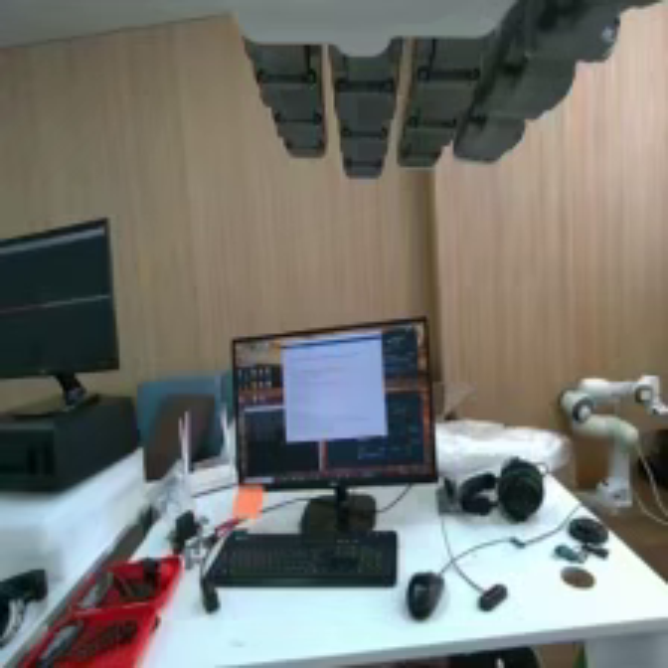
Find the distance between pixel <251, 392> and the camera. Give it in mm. 1121 mm
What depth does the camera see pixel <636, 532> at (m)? 2.293 m
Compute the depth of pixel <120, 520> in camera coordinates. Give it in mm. 1202 mm
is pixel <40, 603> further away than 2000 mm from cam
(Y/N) N
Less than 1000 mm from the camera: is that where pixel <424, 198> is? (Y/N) N
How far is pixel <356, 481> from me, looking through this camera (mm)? 1070 mm
